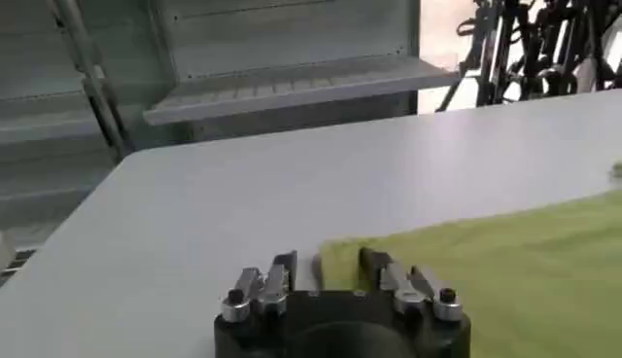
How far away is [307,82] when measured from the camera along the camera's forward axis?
100.8cm

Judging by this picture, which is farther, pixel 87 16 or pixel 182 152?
pixel 87 16

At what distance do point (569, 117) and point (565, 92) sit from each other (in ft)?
3.128

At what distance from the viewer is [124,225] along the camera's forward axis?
0.295m

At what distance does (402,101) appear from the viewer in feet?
4.273

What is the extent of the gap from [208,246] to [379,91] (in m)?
0.796

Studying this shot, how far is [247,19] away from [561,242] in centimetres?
115.9

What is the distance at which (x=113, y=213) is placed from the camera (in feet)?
1.036

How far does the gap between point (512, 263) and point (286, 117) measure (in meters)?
1.124

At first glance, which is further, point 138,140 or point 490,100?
point 490,100

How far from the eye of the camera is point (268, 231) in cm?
26.8

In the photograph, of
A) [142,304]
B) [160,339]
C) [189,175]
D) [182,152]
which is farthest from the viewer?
[182,152]

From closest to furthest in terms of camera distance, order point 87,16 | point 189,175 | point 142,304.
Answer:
point 142,304 → point 189,175 → point 87,16

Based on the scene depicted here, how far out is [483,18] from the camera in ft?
3.599

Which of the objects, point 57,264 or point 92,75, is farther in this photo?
point 92,75

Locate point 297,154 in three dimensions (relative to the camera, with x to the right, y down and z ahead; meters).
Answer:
(-0.017, -0.035, 0.395)

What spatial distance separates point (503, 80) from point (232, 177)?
104.7 cm

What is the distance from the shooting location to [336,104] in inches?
49.89

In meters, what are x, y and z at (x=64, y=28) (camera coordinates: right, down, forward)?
(-0.523, -0.325, 0.672)

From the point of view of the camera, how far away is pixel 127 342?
187 mm

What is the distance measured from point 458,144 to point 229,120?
1011 mm

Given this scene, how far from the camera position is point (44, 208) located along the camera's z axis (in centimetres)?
124.0

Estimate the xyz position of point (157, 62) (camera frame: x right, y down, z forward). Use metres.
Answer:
(-0.524, -0.408, 1.083)
